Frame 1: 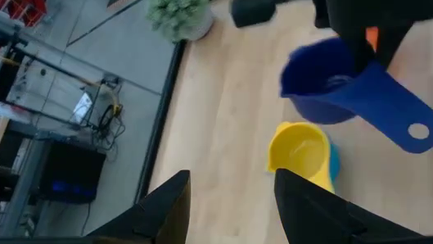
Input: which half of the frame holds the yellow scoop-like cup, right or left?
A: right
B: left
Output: A
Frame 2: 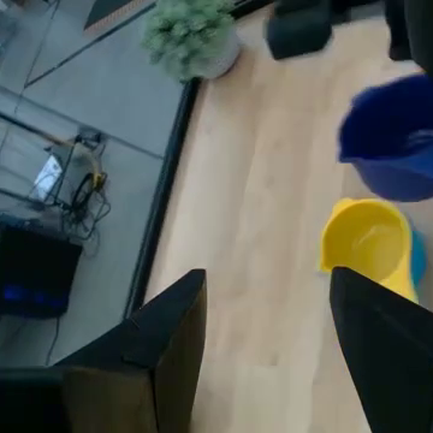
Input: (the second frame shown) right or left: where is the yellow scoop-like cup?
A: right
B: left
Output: A
